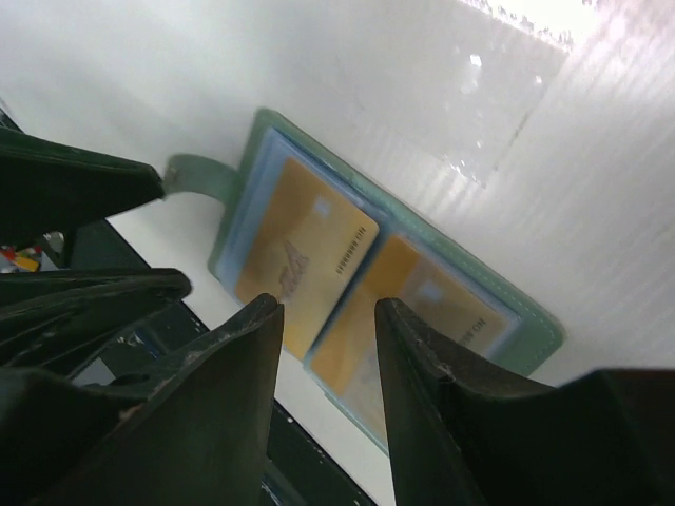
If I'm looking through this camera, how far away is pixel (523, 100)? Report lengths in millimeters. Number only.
134
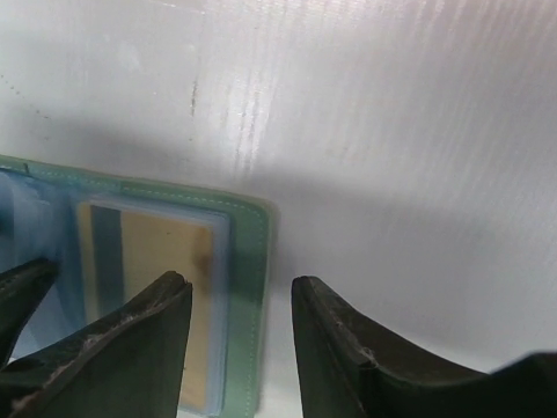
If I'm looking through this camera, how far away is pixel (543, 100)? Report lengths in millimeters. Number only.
127
